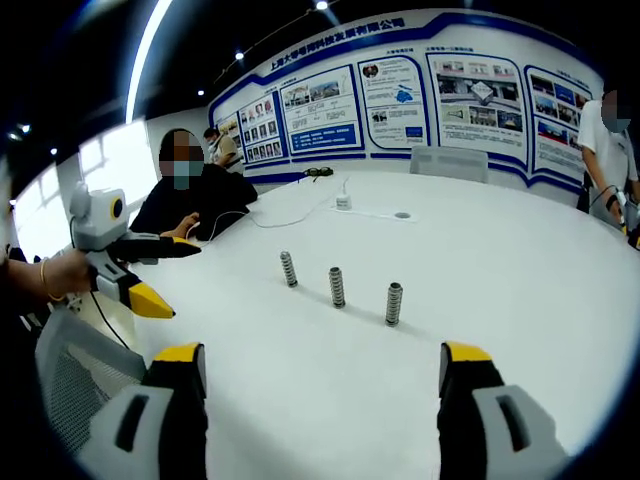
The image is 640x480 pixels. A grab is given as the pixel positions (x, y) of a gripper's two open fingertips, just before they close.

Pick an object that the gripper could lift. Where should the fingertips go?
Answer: [[378, 306], [409, 308]]

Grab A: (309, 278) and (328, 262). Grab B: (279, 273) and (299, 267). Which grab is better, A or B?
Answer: B

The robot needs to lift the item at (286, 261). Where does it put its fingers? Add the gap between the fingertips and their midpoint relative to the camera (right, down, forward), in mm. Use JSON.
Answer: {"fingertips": [[276, 270], [302, 269]], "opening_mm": 41, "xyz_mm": [-52, 34, 315]}

